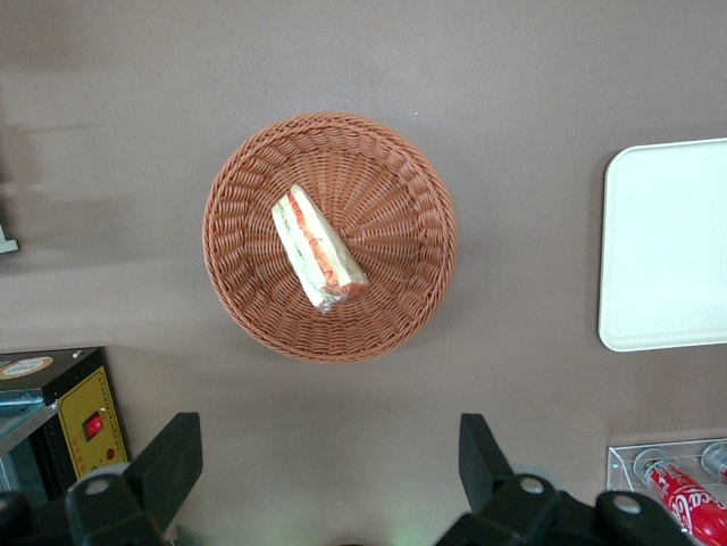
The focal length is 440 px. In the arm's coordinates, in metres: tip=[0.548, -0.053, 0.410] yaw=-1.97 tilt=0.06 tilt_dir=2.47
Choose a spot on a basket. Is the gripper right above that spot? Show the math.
Basket: at (375, 187)
Going straight down, the gripper lands at: (360, 249)
Offset right in the image: about 0.020 m
Offset up in the image: about 0.077 m
Image right, in the arm's axes = (cos(yaw), sin(yaw)) = (cos(-1.97), sin(-1.97)) = (-0.389, -0.921)
Image up, in the arm's axes = (-sin(yaw), cos(yaw)) = (0.921, -0.389)
Move = offset right * image right + offset up * image up = 0.020 * (-0.389, -0.921) + 0.077 * (0.921, -0.389) = (0.063, -0.048) m
Goal = tip + move = (0.548, -0.053) + (0.063, -0.048) = (0.611, -0.101) m
Distance to move = sqrt(0.063^2 + (-0.048)^2) = 0.079 m
Lined up (within 0.02 m)? 0.079 >= 0.02, so no
